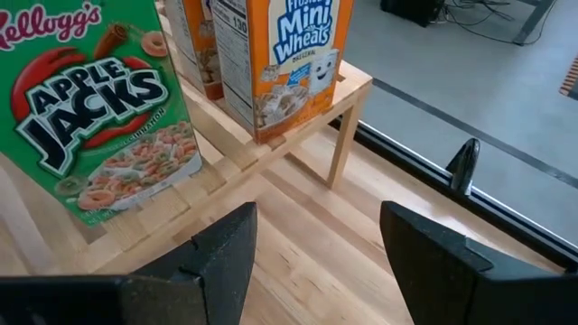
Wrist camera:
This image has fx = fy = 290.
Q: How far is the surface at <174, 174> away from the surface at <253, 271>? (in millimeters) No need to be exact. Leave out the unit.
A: 185
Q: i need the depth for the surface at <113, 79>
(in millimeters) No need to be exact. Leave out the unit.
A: 120
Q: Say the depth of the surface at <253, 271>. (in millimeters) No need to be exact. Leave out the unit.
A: 321
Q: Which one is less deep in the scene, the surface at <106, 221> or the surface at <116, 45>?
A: surface at <116, 45>
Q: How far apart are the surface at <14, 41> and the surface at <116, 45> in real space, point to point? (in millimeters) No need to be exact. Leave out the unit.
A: 29
